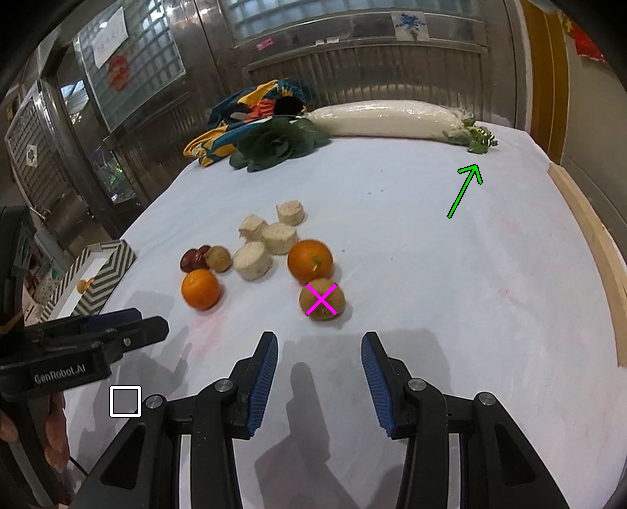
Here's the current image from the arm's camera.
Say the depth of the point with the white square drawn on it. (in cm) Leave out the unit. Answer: 14.2
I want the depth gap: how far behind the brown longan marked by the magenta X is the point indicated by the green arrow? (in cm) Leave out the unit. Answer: 10.5
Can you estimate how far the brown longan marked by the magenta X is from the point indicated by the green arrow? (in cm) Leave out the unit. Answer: 28.9
